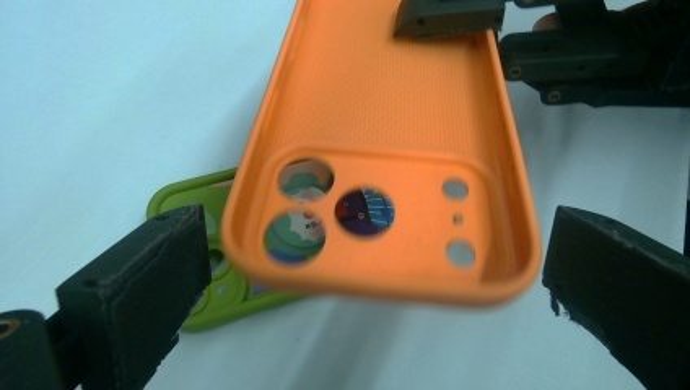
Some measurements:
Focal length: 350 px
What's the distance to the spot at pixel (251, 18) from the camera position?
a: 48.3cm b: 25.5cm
b: 25.5cm
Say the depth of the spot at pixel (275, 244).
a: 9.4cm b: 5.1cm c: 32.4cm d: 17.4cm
d: 17.4cm
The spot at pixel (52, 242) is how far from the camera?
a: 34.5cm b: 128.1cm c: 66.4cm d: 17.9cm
d: 17.9cm
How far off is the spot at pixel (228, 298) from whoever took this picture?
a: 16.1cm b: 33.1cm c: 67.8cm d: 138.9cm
a: 16.1cm
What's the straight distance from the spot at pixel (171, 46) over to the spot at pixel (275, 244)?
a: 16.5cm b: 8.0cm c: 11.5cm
a: 16.5cm
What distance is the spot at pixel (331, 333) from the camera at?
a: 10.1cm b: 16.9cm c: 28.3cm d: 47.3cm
b: 16.9cm
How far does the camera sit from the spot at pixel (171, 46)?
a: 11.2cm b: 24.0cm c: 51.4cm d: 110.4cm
b: 24.0cm
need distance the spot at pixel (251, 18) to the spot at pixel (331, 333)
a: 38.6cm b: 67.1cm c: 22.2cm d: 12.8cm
c: 22.2cm
